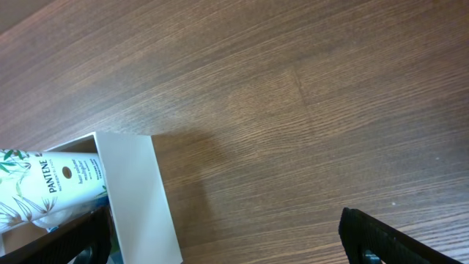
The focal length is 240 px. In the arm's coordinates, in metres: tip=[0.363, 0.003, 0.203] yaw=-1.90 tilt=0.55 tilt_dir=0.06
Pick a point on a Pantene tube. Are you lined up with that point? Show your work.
Pantene tube: at (51, 180)
Spot straight below the gripper: (272, 171)
Error right in the picture: about -0.179 m
Error up in the picture: about 0.000 m
Picture right, in the arm's axes = (cos(yaw), sin(yaw)) = (cos(-1.90), sin(-1.90)) = (-0.323, -0.946)
Picture up, in the arm's axes = (-sin(yaw), cos(yaw)) = (0.946, -0.323)
Move = error right * picture right + error up * picture up = -0.179 * (-0.323, -0.946) + 0.000 * (0.946, -0.323) = (0.058, 0.169) m
Target = tip + move = (0.363, 0.003) + (0.058, 0.169) = (0.421, 0.172) m
Distance to move = sqrt(0.058^2 + 0.169^2) = 0.179 m
Lined up (within 0.02 m)? 0.179 >= 0.02, so no
